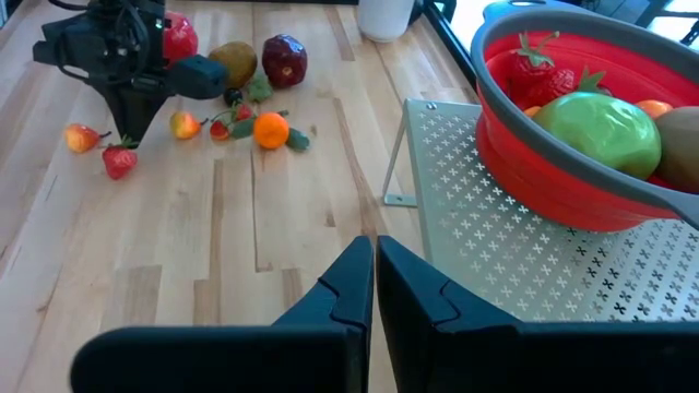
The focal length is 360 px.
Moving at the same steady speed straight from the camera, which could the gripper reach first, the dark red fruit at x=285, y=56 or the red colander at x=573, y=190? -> the red colander
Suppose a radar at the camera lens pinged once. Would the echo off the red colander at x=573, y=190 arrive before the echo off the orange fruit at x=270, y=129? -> yes
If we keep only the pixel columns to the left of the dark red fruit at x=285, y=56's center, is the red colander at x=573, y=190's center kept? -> no
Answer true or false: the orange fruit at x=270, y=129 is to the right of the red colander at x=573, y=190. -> false
